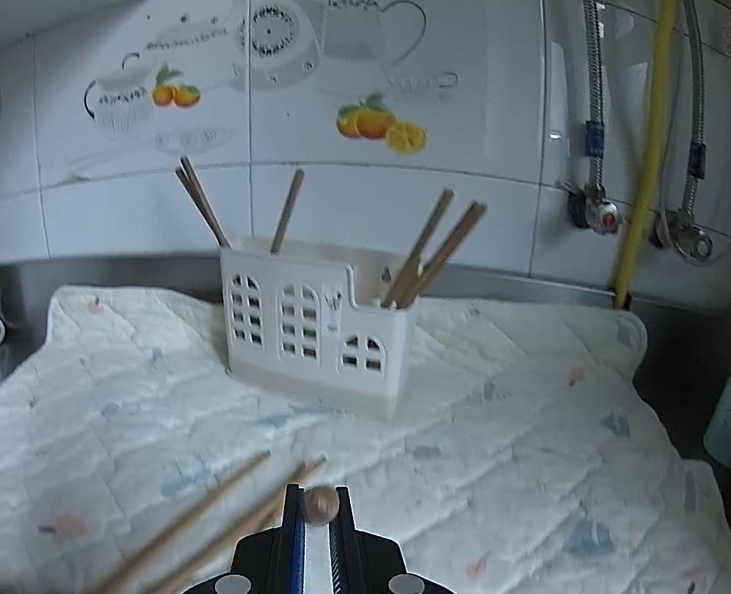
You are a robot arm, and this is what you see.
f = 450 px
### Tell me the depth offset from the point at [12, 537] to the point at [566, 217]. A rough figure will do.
0.28 m

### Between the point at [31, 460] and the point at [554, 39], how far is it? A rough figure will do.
0.69 m

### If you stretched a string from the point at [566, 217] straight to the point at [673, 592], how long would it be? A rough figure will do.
0.40 m

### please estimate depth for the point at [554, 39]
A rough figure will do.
0.43 m

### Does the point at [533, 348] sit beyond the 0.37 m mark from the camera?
Yes

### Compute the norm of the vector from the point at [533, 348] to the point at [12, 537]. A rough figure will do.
0.55 m

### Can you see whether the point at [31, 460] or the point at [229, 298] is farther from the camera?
The point at [229, 298]

